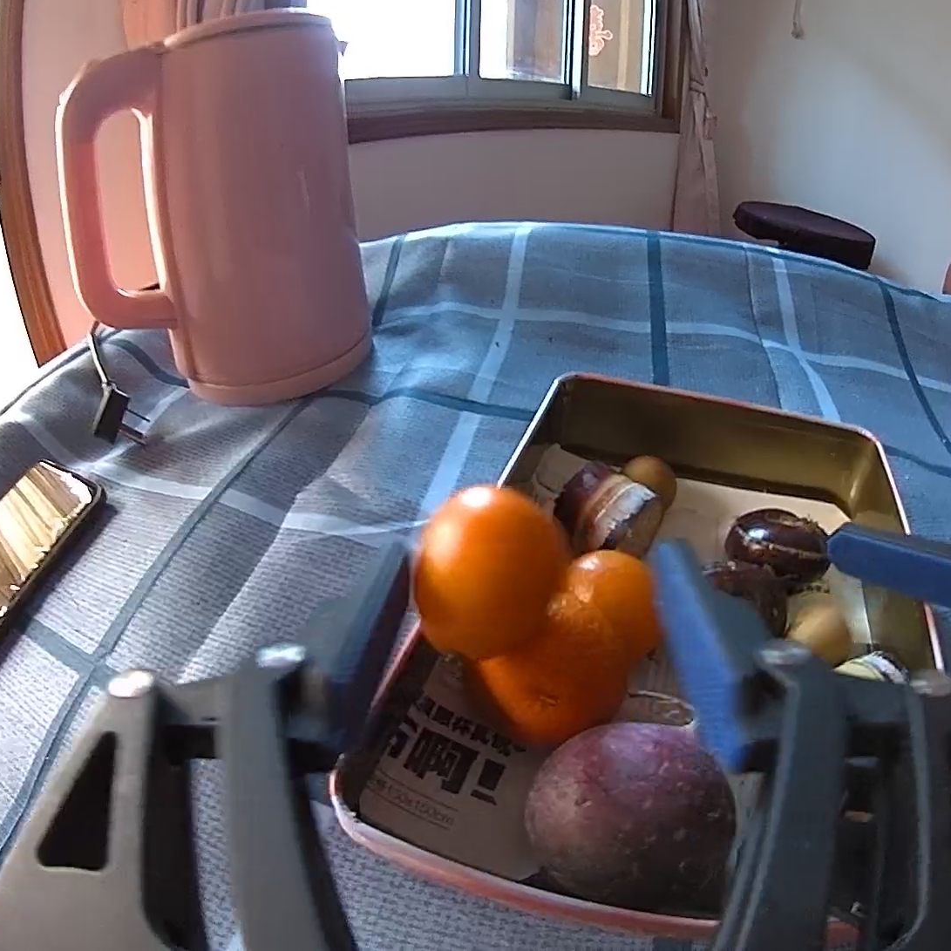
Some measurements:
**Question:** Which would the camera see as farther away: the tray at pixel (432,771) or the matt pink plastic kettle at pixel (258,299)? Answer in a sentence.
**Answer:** Between the tray at pixel (432,771) and the matt pink plastic kettle at pixel (258,299), the one lying at greater depth is the matt pink plastic kettle.

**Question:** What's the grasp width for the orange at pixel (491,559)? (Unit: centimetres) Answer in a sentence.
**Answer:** Measured across, the orange at pixel (491,559) comes to 3.1 cm.

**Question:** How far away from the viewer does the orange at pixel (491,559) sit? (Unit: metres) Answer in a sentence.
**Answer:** From where the picture was taken, the orange at pixel (491,559) is about 0.107 m away.

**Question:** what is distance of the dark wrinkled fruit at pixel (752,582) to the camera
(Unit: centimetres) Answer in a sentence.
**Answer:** Along the camera's viewing axis, the dark wrinkled fruit at pixel (752,582) is 16.0 cm out.

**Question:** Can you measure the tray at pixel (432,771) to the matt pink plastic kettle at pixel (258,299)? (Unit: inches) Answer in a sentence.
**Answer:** Between the tray at pixel (432,771) and the matt pink plastic kettle at pixel (258,299), the distance is 10.2 in.

